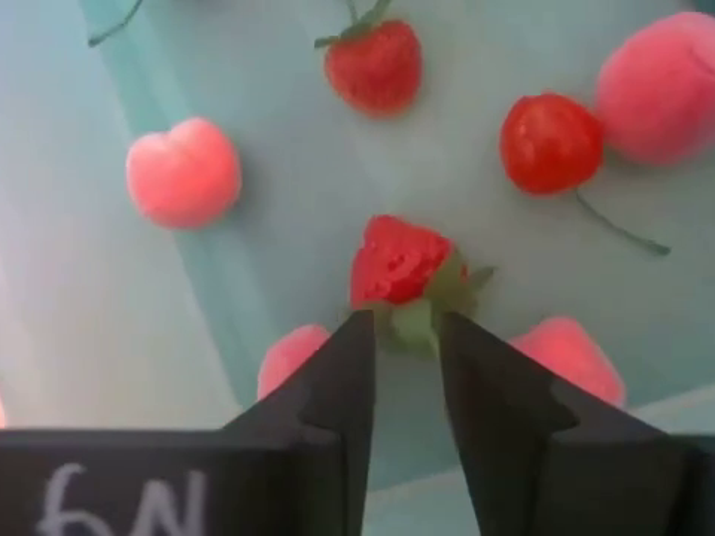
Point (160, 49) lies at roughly 16.5 centimetres from the camera.
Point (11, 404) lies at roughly 18.5 centimetres from the camera.
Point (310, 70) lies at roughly 15.1 centimetres from the camera.
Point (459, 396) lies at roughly 9.1 centimetres from the camera.
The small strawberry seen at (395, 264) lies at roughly 11.8 centimetres from the camera.
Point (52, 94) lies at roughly 17.7 centimetres from the camera.
